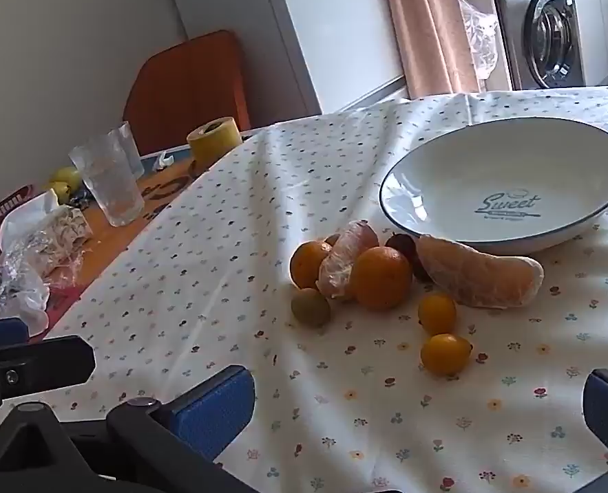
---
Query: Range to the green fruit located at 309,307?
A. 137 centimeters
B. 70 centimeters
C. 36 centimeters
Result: C.
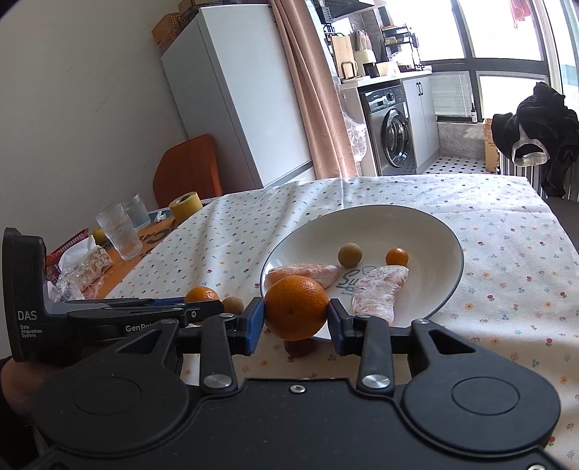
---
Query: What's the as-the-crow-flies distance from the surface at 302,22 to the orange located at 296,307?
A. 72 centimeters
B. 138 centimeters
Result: B.
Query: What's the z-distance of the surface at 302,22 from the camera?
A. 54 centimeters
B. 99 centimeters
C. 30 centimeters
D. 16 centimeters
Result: B.
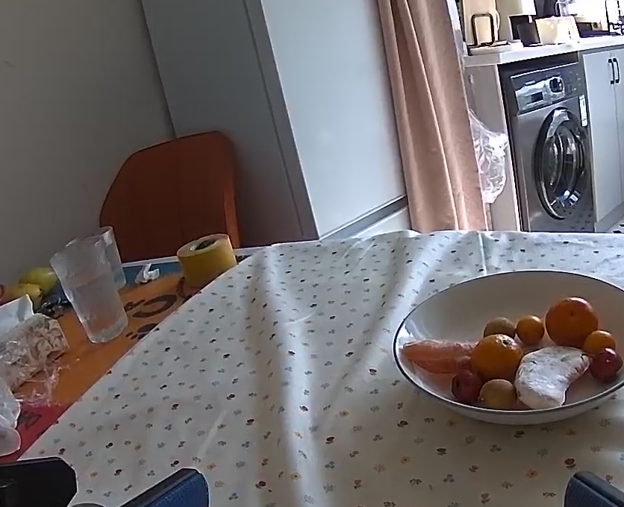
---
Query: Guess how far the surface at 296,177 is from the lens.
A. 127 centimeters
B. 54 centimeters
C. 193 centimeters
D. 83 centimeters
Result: A.
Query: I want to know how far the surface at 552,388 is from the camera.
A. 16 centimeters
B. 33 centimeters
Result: B.
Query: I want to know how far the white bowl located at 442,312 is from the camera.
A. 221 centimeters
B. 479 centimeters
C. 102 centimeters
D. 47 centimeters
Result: D.
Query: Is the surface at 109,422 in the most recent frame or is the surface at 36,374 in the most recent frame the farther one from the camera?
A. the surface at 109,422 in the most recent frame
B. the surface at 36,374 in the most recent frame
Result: B.
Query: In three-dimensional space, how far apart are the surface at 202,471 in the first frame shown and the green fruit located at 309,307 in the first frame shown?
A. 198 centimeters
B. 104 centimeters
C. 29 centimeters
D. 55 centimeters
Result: C.
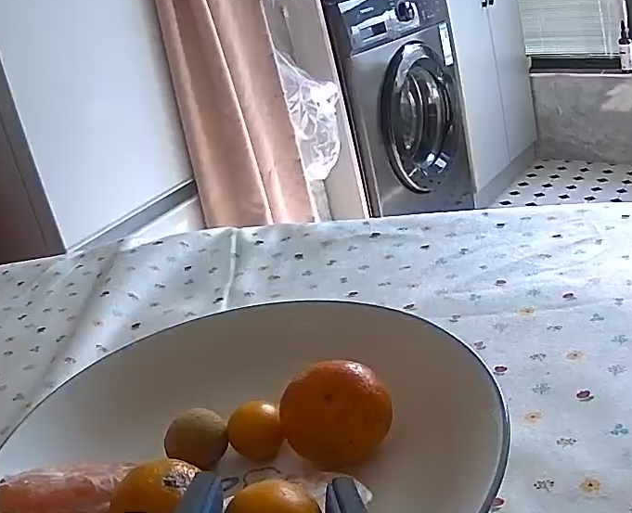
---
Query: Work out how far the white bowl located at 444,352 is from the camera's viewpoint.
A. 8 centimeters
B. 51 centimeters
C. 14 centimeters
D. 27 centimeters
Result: D.
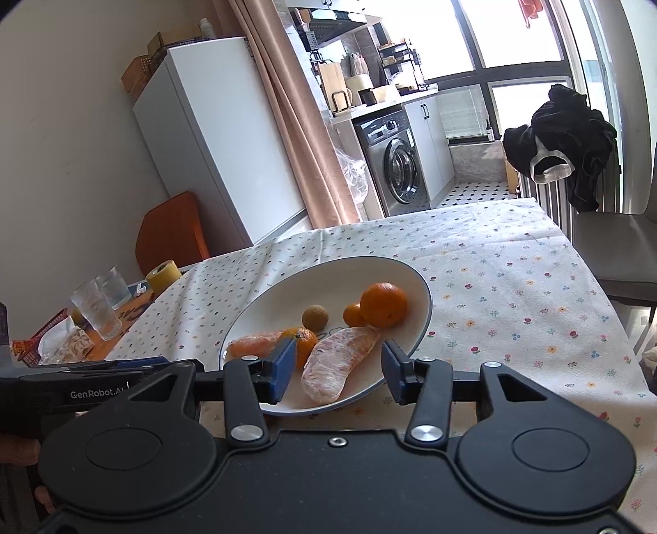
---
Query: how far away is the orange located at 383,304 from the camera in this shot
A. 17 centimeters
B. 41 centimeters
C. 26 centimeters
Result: C.
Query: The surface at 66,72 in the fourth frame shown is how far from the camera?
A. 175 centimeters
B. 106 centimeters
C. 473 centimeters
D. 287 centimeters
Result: B.
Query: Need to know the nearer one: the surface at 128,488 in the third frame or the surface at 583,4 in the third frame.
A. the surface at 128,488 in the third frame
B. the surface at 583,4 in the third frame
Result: A.
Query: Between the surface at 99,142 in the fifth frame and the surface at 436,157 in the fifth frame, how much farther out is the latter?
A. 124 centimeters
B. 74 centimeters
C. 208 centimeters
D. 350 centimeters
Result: A.
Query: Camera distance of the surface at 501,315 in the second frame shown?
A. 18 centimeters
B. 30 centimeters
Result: A.
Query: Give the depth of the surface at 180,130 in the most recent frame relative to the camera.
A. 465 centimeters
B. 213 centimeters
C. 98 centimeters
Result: C.
